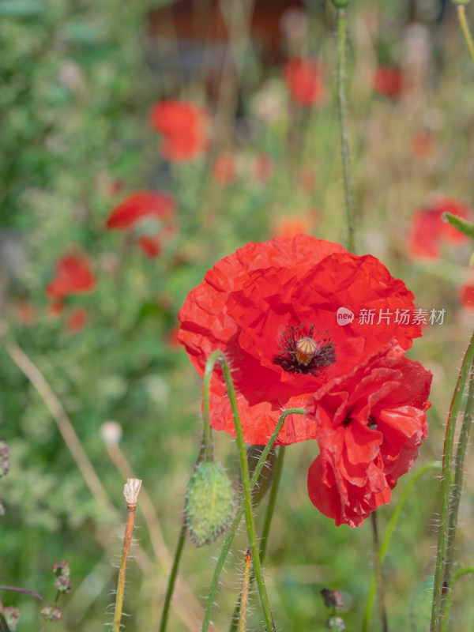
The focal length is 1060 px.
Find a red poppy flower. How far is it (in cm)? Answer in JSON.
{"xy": [285, 325], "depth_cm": 27.5}
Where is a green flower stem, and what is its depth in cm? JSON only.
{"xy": [342, 122], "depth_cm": 30.2}
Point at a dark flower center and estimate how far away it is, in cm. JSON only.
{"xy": [304, 350], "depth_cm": 26.5}
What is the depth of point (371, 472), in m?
0.242
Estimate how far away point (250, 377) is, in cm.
27.0
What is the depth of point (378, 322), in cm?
26.1
